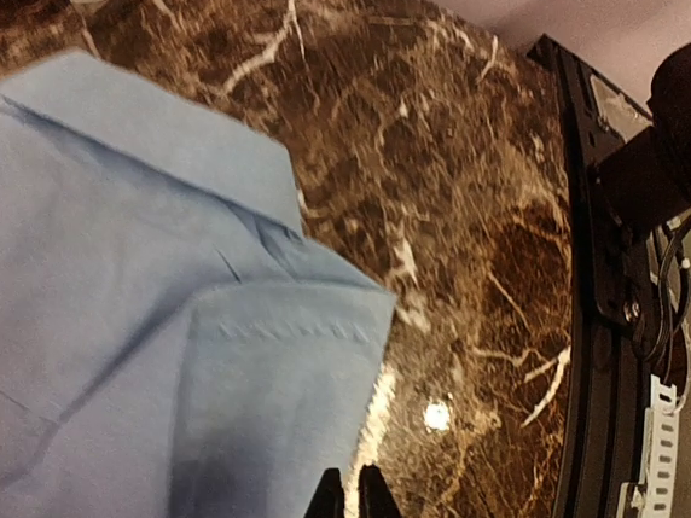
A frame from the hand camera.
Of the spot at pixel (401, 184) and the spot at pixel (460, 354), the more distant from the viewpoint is the spot at pixel (401, 184).
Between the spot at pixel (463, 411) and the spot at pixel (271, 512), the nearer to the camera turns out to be the spot at pixel (271, 512).
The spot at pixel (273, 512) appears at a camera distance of 119 millimetres.
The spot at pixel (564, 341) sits 203 millimetres from the camera.
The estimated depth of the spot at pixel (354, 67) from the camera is 232 millimetres.
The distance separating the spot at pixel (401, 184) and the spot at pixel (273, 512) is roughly 159 millimetres.
